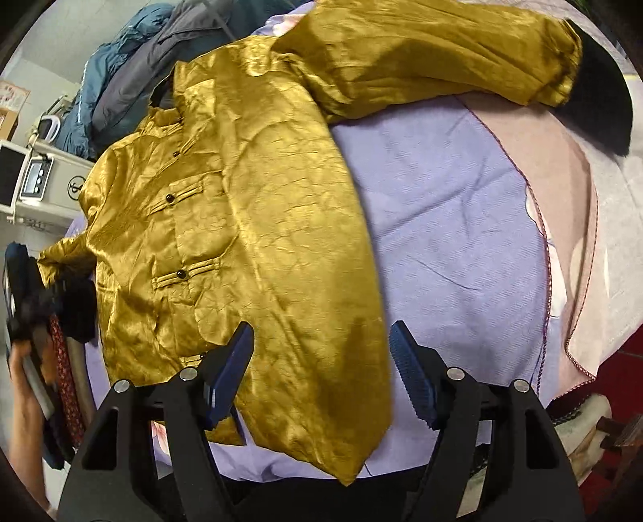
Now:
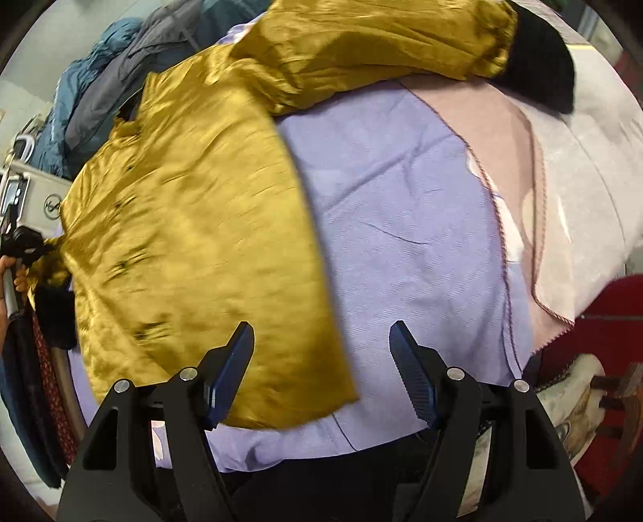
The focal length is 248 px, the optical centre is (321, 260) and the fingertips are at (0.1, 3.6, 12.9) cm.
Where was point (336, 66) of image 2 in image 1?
[395, 76]
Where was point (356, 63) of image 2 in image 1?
[417, 75]
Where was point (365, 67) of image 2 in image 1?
[425, 80]
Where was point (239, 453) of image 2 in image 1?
[256, 466]
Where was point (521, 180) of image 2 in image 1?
[574, 227]
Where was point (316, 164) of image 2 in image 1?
[368, 185]
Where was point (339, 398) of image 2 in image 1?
[373, 426]
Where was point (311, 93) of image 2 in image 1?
[364, 104]
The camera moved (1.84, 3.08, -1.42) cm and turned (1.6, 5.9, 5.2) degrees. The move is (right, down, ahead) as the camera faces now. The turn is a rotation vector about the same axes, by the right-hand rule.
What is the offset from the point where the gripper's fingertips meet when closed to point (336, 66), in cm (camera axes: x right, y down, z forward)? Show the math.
Same point in image 1: (395, 76)
Lens distortion: too large to triangulate
Depth ≈ 20.2 cm
Right of the camera ≈ 1.7 cm
Down from the camera ≈ -20.6 cm
From the fingertips = (right, down, depth) − fingertips = (1.7, -20.6, 20.2) − (0.1, 3.6, 12.9) = (1.6, -24.2, 7.3) cm
Between the fingers? no
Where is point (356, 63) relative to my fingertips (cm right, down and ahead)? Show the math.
Same point in image 1: (417, 75)
Lens distortion: too large to triangulate
Depth ≈ 19.6 cm
Right of the camera ≈ 3.7 cm
Down from the camera ≈ -20.7 cm
From the fingertips = (right, down, depth) − fingertips = (3.7, -20.7, 19.6) − (0.1, 3.6, 12.9) = (3.6, -24.3, 6.7) cm
Between the fingers? no
